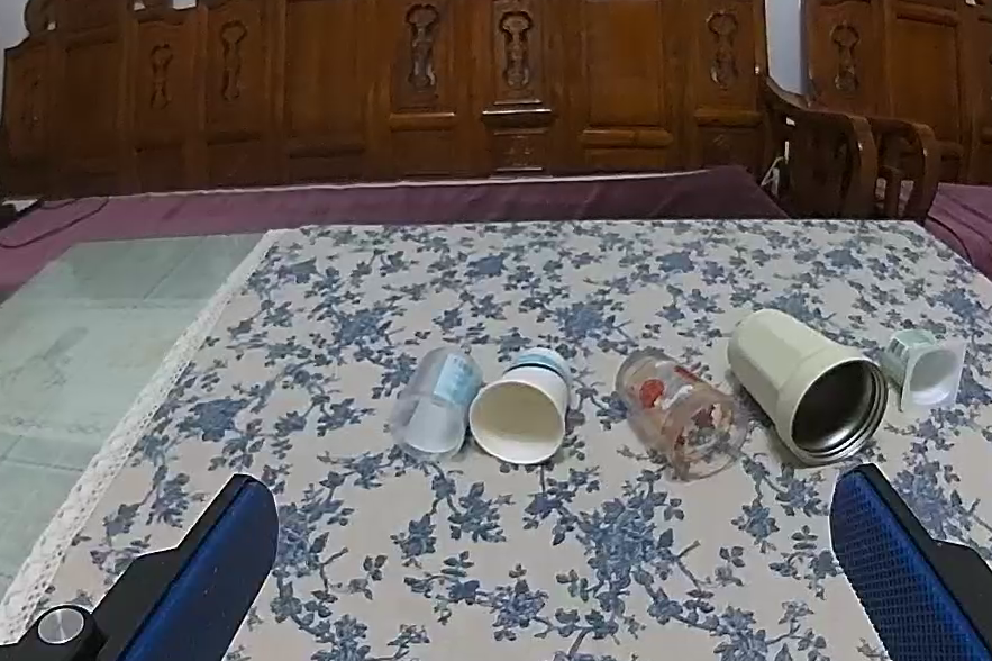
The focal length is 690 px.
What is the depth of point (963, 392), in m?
0.57
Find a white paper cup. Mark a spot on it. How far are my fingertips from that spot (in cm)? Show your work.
Where the fingertips would meet: pixel (555, 462), depth ~ 13.1 cm
White paper cup: pixel (516, 413), depth ~ 49.7 cm
Ahead = object depth - fingertip depth = 49.7 - 13.1 = 36.6 cm
Right of the fingertips ~ -2.9 cm
Down from the fingertips ~ 6.0 cm
Distance = sqrt(ahead**2 + right**2 + down**2) = sqrt(36.6**2 + (-2.9)**2 + 6.0**2) = 37.2 cm
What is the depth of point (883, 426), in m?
0.53
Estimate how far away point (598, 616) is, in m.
0.38
